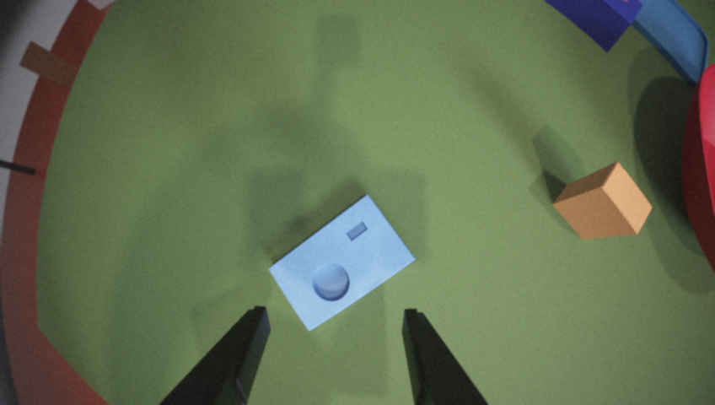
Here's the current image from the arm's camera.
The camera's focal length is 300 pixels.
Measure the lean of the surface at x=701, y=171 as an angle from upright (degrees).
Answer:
Roughly 13 degrees
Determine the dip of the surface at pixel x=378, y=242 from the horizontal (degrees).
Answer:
Roughly 0 degrees
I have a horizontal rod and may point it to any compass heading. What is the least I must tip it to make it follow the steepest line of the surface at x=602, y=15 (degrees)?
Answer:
Roughly 90 degrees
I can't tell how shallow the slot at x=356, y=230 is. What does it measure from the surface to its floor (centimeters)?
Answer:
Roughly 0.5 cm
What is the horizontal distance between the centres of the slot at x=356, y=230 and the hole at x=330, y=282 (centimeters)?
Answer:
Roughly 3.7 cm
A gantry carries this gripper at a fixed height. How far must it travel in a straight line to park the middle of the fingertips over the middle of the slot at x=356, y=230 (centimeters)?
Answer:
Roughly 4.4 cm
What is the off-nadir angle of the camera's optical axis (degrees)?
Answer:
Roughly 14 degrees
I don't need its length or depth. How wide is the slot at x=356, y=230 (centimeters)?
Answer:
Roughly 0.7 cm
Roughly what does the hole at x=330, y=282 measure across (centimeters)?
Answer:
Roughly 2.5 cm
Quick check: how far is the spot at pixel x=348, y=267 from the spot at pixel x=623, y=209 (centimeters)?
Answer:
Roughly 16.1 cm
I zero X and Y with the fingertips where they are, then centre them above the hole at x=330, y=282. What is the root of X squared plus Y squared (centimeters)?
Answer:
Roughly 2.1 cm
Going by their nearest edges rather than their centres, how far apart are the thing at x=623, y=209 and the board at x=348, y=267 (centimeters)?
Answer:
Roughly 10.1 cm
